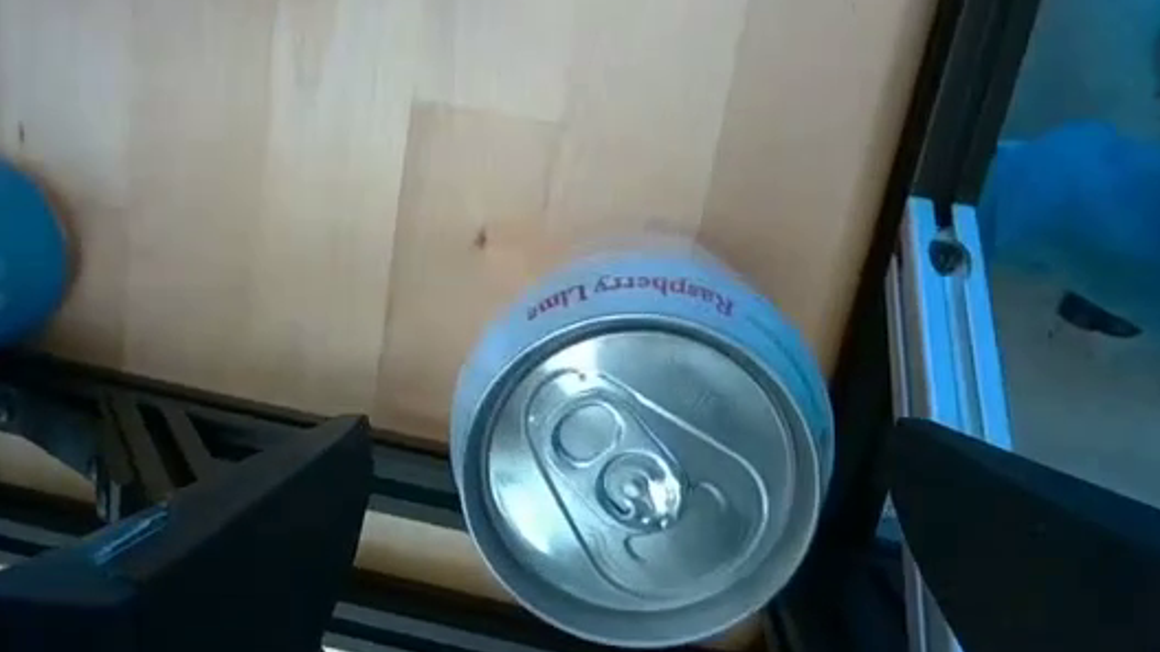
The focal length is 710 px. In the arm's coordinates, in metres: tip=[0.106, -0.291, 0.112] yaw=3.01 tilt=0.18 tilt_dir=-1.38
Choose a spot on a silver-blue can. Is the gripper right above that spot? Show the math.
Silver-blue can: pixel (640, 429)
Where the gripper would land: (607, 444)
Error right in the image: about 0.005 m
Error up in the image: about 0.003 m
Image right, in the arm's axes = (cos(yaw), sin(yaw)) = (cos(3.01), sin(3.01)) = (-0.991, 0.131)
Image up, in the arm's axes = (-sin(yaw), cos(yaw)) = (-0.131, -0.991)
Move = error right * image right + error up * image up = 0.005 * (-0.991, 0.131) + 0.003 * (-0.131, -0.991) = (-0.005, -0.002) m
Goal = tip + move = (0.106, -0.291) + (-0.005, -0.002) = (0.101, -0.293) m
Length of the move = sqrt((-0.005)^2 + (-0.002)^2) = 0.005 m
Lined up (within 0.02 m)? 0.005 < 0.02, so yes
